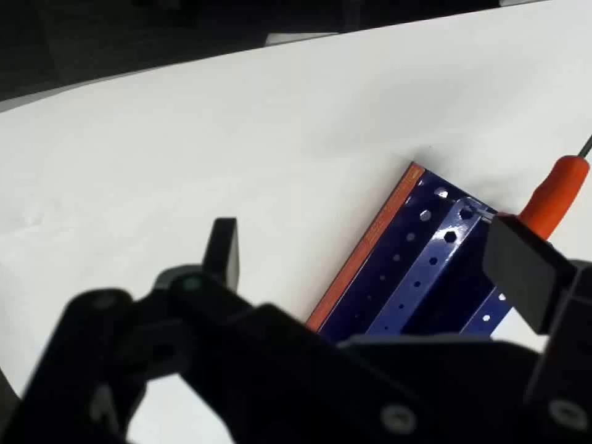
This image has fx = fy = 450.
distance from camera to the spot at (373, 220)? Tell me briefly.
The range from the camera to the spot at (373, 220) is 0.464 metres.
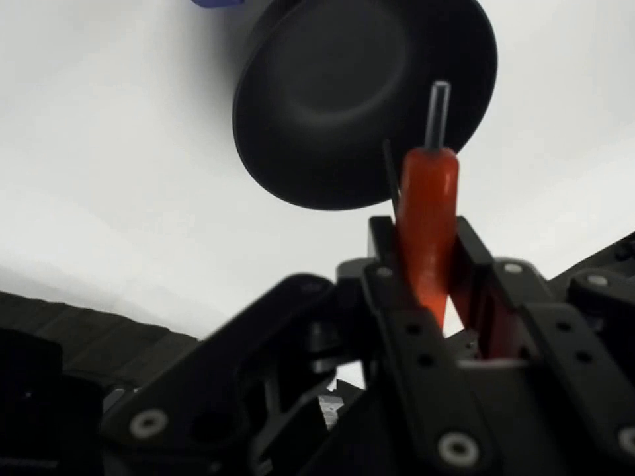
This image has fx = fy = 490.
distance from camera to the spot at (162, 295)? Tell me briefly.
The range from the camera to the spot at (162, 295) is 0.518 metres.
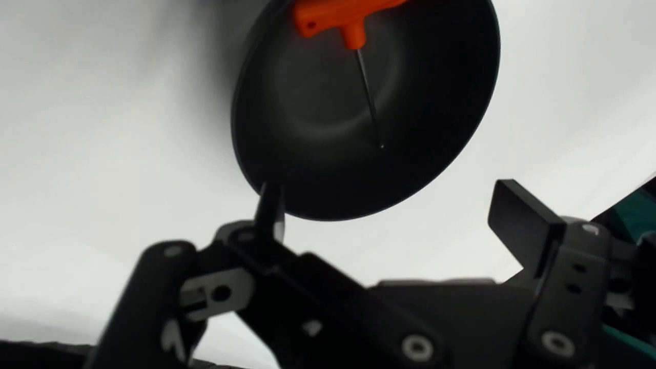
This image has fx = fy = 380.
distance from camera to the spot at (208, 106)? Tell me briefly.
The range from the camera to the spot at (208, 106) is 0.295 metres.
